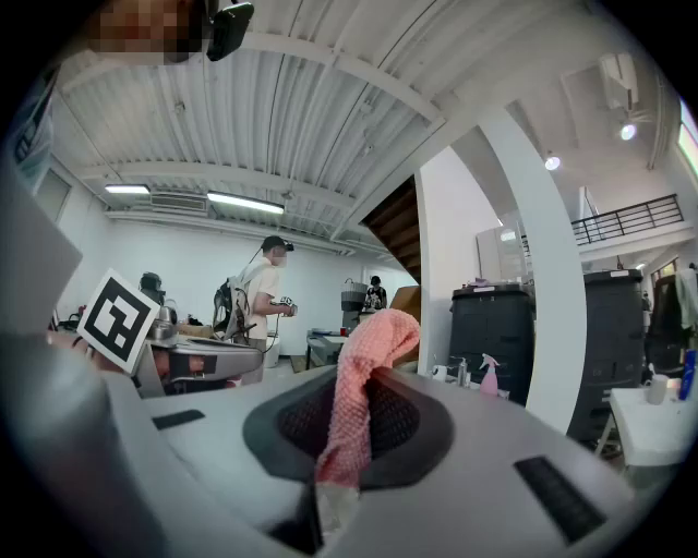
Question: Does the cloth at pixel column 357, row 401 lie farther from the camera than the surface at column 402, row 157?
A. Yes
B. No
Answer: B. No

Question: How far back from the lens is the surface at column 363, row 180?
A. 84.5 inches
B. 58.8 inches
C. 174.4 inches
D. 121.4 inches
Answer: A. 84.5 inches

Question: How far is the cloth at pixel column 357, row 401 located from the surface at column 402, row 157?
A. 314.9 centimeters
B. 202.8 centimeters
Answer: B. 202.8 centimeters

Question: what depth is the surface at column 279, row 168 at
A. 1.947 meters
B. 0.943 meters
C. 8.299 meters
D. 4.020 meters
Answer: A. 1.947 meters

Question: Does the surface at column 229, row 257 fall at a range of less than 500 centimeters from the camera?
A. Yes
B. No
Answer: A. Yes

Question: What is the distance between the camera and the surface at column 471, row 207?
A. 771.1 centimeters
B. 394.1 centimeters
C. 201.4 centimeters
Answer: C. 201.4 centimeters

